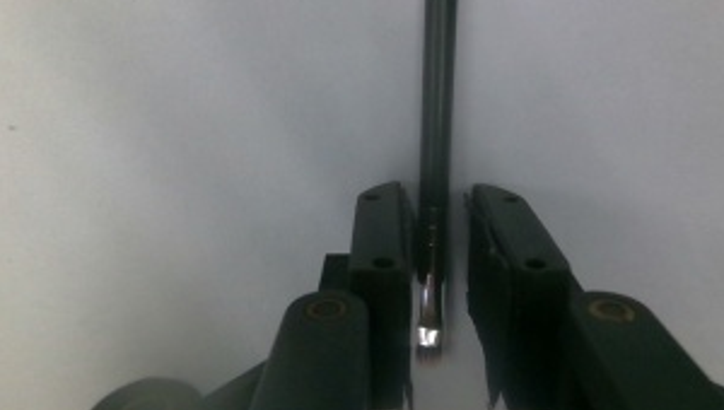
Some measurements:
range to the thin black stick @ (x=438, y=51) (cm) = 10
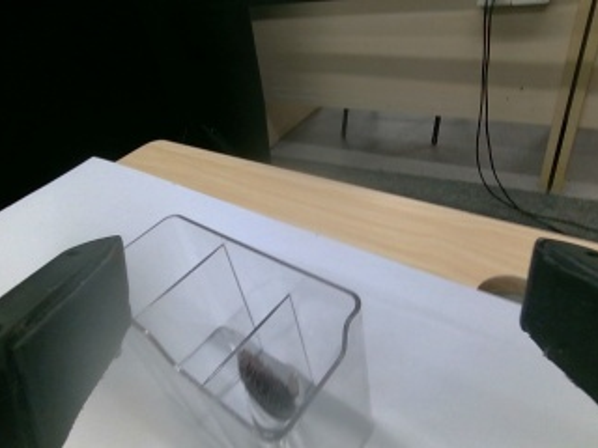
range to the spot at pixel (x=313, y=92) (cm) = 159
